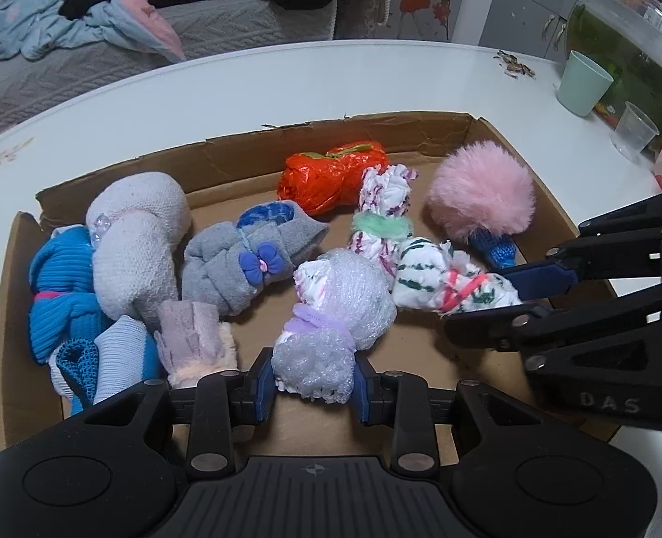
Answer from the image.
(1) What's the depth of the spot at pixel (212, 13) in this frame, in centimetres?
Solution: Depth: 68.7 centimetres.
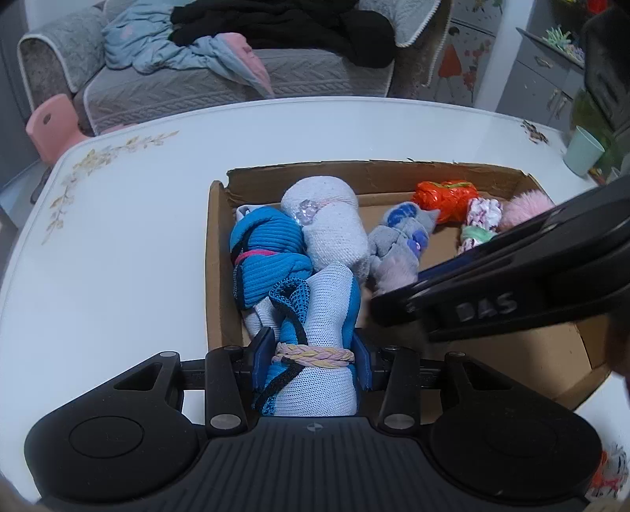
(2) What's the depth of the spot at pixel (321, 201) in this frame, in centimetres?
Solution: Depth: 18.3 centimetres.
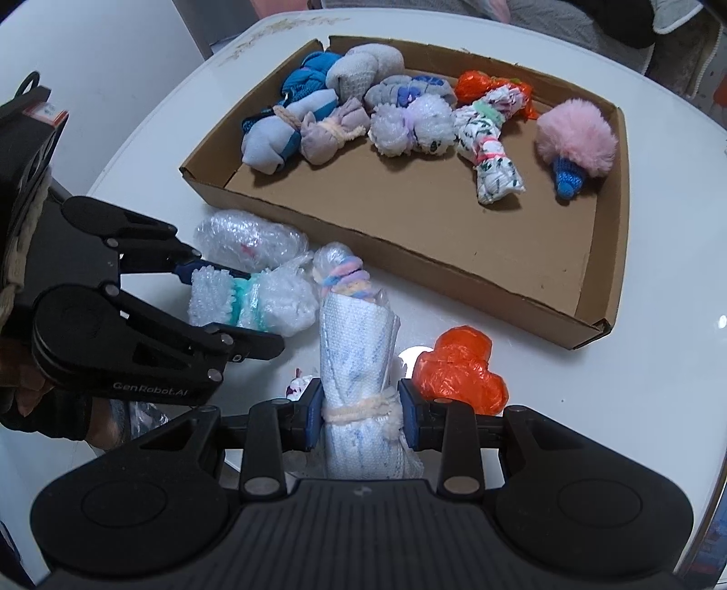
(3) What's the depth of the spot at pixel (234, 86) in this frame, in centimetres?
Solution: Depth: 29.6 centimetres.
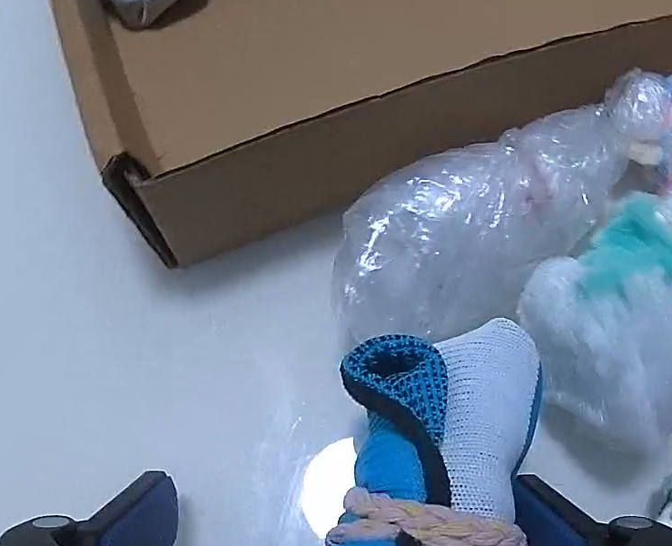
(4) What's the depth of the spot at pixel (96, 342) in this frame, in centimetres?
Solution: Depth: 17.6 centimetres.
